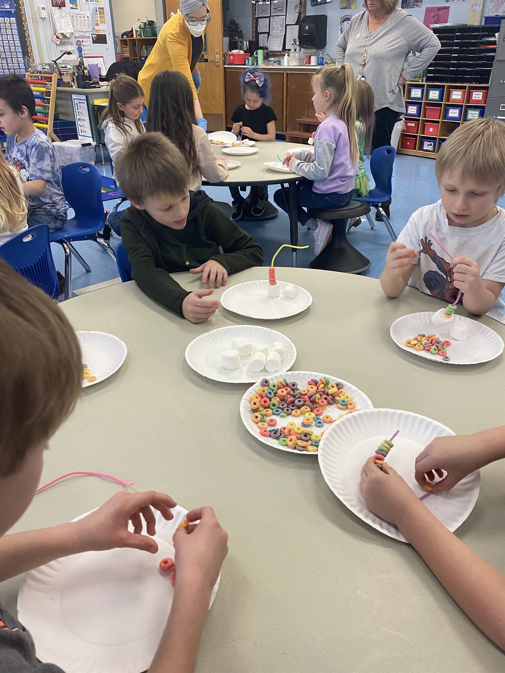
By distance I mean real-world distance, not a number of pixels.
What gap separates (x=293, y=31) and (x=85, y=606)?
7.72 meters

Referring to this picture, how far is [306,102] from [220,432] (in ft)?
21.0

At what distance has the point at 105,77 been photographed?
5.99 m

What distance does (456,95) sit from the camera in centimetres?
530

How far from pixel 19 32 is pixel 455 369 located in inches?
285

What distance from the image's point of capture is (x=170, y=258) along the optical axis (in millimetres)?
1483

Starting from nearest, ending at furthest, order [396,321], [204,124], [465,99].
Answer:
1. [396,321]
2. [204,124]
3. [465,99]

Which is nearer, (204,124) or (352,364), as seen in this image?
(352,364)

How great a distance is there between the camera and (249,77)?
3.62 m

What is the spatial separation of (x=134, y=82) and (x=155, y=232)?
1.83 metres

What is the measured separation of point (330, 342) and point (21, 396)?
73cm

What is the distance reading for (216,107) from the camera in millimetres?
7055

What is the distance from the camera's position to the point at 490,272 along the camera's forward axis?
1186mm

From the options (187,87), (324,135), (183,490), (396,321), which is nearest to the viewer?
(183,490)

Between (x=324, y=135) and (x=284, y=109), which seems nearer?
(x=324, y=135)

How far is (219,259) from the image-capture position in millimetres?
1352

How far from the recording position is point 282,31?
266 inches

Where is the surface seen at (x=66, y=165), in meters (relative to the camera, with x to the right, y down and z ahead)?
(-1.03, -0.95, 2.62)

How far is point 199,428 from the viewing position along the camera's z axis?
2.53ft

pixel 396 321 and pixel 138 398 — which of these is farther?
pixel 396 321

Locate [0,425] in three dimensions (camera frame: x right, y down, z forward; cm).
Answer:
(-19, 7, 36)

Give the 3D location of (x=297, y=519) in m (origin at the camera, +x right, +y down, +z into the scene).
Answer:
(0.06, 0.24, 0.62)

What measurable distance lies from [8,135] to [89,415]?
2579mm
